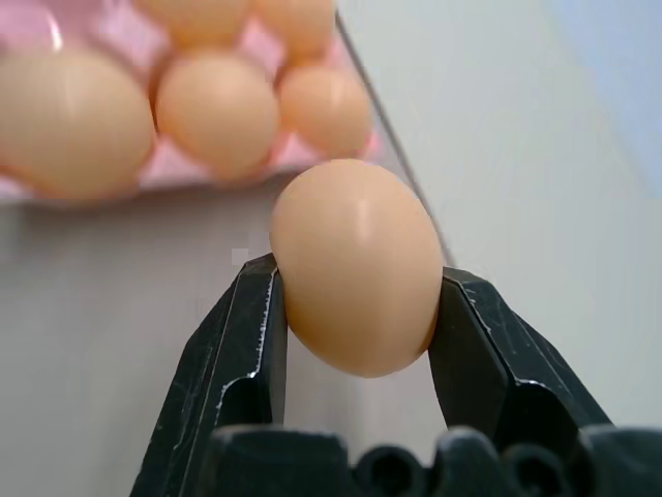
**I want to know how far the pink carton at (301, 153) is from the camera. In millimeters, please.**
148 mm

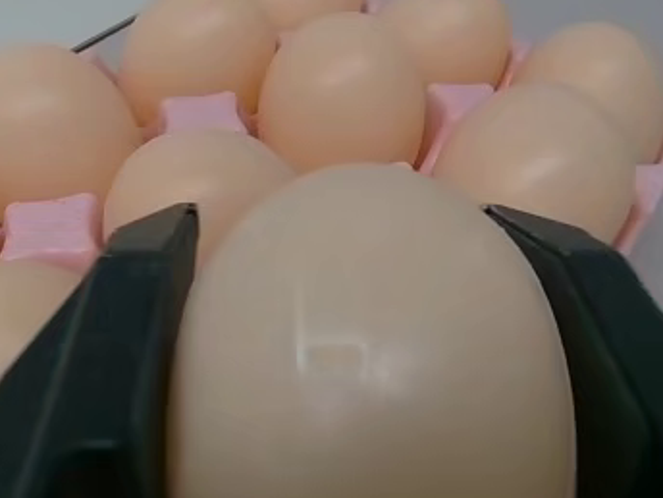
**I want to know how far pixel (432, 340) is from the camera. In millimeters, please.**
68 mm

